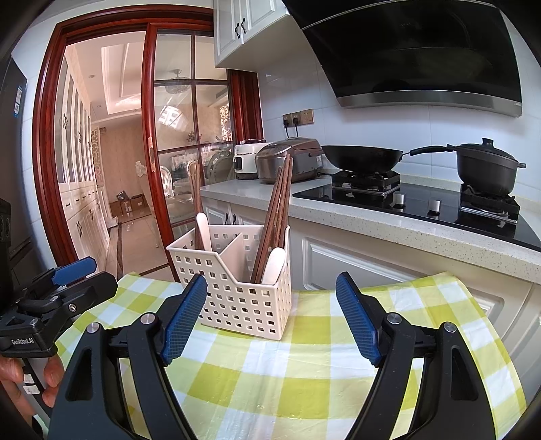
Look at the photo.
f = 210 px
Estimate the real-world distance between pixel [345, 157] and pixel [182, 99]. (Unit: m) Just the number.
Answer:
1.194
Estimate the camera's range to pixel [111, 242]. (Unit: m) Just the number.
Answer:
2.782
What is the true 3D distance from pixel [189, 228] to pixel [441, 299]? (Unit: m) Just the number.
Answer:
1.460
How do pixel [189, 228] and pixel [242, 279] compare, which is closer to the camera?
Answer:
pixel [242, 279]
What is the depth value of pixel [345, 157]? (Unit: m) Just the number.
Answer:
0.642
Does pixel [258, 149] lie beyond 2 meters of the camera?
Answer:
No.
